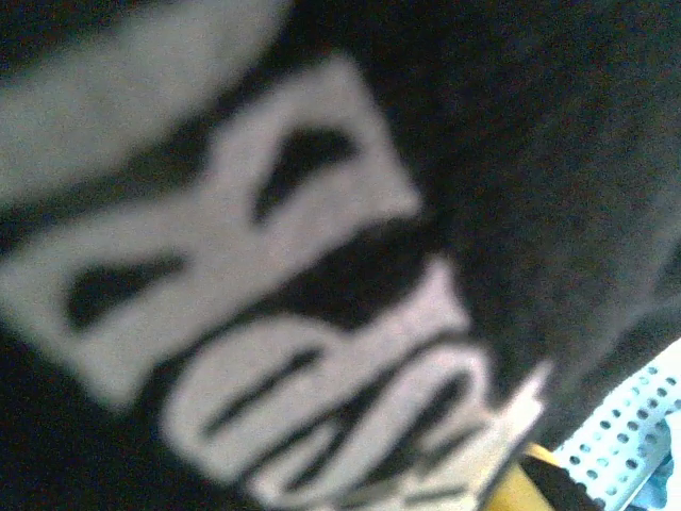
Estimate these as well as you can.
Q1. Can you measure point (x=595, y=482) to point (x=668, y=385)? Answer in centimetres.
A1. 11.5 cm

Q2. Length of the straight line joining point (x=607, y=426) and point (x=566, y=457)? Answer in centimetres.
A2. 4.8 cm

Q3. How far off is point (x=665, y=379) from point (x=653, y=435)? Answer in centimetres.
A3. 5.8 cm

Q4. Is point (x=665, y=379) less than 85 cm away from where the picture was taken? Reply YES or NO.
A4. YES

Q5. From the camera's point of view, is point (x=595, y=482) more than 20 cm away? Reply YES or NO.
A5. YES

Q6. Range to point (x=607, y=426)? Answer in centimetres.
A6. 37.8 cm

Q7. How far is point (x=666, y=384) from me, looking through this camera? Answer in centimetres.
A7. 38.1 cm

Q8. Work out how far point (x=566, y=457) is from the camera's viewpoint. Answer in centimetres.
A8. 37.2 cm

